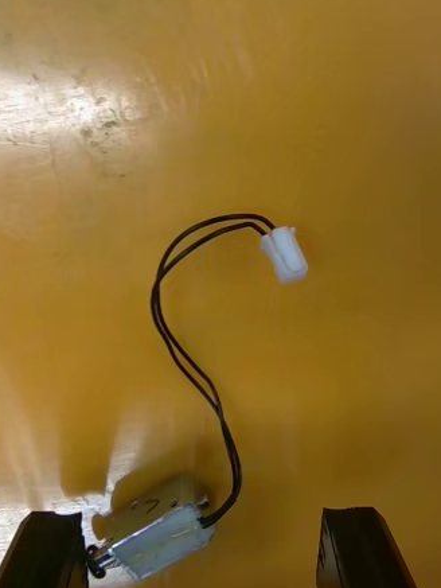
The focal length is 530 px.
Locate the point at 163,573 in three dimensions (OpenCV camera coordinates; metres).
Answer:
(-0.013, 0.064, 0.121)

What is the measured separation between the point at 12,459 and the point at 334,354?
0.07m

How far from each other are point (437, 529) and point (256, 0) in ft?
0.38

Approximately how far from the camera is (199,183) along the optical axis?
9.4 centimetres

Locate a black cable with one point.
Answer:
(187, 365)

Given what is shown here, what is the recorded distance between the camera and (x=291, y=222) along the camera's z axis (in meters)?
0.10

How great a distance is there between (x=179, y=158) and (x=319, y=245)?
0.03 meters

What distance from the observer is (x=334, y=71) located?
9.0 cm

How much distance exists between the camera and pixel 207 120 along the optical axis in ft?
0.30

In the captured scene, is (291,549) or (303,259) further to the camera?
(291,549)

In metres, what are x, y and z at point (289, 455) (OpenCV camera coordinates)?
(0.015, 0.034, 0.113)

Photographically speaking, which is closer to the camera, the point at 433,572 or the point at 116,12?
the point at 116,12

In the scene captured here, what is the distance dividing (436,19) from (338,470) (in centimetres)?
8.9

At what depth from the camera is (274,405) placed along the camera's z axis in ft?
0.36

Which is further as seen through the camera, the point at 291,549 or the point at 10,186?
the point at 291,549

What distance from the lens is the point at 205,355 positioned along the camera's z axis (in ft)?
0.34

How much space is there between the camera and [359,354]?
0.11m

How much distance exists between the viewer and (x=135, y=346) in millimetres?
103
